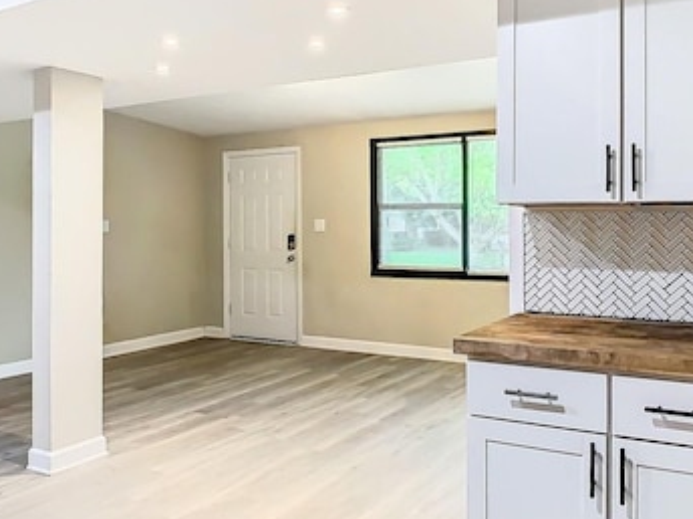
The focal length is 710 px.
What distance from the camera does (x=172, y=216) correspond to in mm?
7686

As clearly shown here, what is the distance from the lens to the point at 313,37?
3.06 meters

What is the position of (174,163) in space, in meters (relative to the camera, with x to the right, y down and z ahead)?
(-1.88, -1.05, 7.70)

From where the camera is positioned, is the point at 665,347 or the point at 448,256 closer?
the point at 665,347

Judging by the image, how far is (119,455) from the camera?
12.9 ft

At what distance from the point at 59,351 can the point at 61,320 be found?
16 cm

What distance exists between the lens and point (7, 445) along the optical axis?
414 centimetres

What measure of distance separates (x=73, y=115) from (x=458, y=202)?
150 inches

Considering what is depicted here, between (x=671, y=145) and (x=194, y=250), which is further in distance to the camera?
(x=194, y=250)

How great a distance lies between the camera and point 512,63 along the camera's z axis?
2182mm

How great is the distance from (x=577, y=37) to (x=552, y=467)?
4.05 ft

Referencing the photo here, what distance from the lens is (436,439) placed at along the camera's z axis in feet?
13.9

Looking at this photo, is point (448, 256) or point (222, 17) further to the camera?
point (448, 256)

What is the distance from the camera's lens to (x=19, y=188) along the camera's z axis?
6080 millimetres

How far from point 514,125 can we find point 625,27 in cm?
41

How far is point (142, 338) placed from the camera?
7.27 metres

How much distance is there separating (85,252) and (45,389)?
75 centimetres

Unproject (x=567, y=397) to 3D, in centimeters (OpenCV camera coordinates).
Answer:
(57, 36, 185)

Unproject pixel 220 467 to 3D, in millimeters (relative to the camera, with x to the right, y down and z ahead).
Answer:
(-663, 1093, 3751)

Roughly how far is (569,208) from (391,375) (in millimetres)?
3772

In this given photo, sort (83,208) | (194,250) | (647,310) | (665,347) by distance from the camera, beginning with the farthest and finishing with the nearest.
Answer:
(194,250)
(83,208)
(647,310)
(665,347)

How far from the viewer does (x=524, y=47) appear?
216 centimetres

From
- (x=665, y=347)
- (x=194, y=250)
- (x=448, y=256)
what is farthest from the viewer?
(x=194, y=250)
